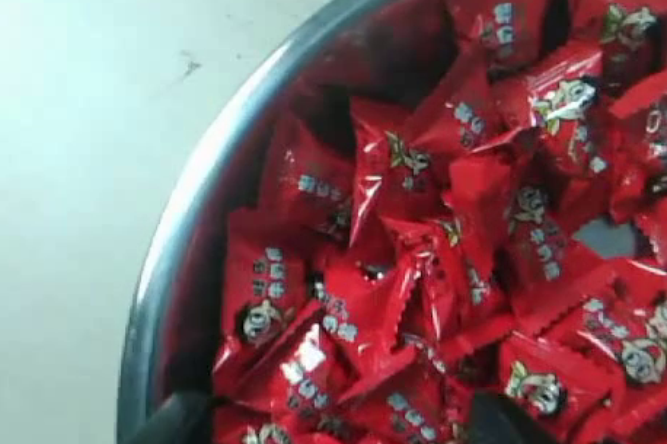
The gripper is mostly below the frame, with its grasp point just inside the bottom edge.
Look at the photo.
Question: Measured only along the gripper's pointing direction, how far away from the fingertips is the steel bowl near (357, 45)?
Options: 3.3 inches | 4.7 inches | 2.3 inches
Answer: 3.3 inches

